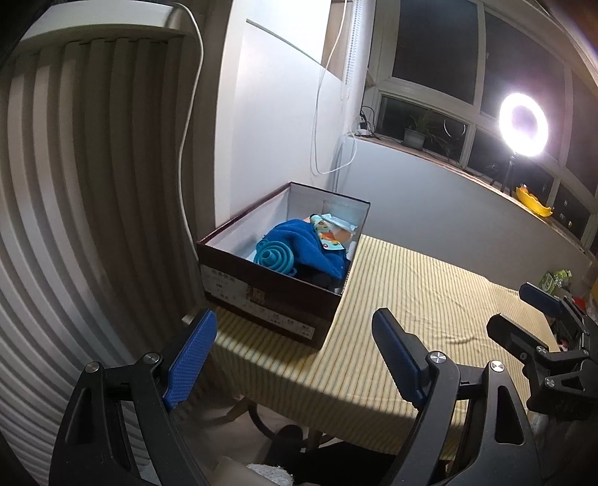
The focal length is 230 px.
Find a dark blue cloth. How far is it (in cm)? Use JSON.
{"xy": [298, 233], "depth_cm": 36.1}
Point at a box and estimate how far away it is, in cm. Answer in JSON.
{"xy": [298, 309], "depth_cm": 25.4}
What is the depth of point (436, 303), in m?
0.365
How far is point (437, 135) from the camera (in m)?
1.131
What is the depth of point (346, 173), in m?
0.840
